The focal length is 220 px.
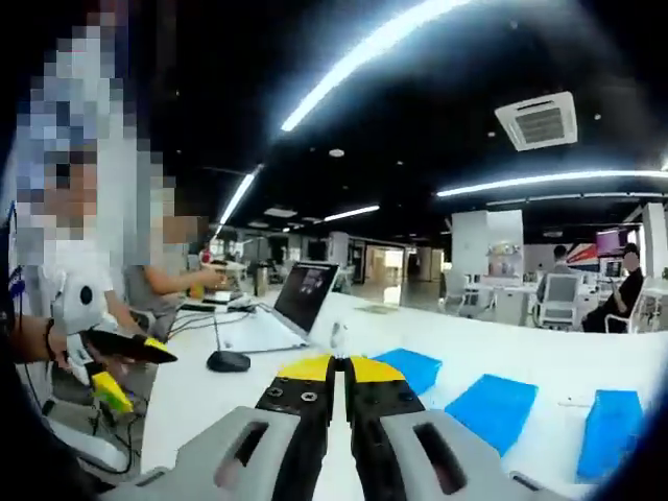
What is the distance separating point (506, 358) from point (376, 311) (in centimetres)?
74.1

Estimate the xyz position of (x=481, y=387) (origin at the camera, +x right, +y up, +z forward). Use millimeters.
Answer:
(240, -229, 262)

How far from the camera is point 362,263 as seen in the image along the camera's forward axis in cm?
476.9

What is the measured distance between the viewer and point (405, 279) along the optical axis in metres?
4.678

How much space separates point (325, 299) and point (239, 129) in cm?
286.5

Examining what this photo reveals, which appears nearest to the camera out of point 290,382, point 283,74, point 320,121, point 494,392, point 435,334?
point 290,382

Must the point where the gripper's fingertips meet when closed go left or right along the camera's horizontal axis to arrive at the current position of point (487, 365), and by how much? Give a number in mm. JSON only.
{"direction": "right", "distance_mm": 363}

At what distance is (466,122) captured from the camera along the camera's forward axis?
184.7cm

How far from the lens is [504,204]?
152.41 inches

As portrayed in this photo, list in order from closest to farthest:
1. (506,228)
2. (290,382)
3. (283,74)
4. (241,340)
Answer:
1. (290,382)
2. (241,340)
3. (283,74)
4. (506,228)

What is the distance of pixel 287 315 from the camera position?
72.7 cm

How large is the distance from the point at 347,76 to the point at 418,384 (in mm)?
2212

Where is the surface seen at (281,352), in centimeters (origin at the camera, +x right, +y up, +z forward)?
(-15.1, -26.0, 51.6)

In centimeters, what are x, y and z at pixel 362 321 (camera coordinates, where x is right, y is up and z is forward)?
(9.8, -29.5, 89.5)

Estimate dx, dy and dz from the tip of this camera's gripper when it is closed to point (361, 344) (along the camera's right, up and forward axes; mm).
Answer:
(56, -226, 497)

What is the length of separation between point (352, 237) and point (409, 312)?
385.6 cm

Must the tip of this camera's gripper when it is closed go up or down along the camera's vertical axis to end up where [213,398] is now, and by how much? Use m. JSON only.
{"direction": "down", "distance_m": 0.189}

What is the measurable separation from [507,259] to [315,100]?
12.141 ft

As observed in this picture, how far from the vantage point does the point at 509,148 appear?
195.6cm

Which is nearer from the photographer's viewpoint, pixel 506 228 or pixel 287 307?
pixel 287 307

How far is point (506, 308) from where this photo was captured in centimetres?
227.7

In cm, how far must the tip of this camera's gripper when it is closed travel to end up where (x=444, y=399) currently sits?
33.5

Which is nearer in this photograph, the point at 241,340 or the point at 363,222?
the point at 241,340

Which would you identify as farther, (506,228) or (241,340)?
(506,228)

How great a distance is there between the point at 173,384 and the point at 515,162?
3706 mm

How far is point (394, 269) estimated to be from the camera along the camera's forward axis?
15.530ft

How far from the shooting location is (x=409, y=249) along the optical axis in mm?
4718
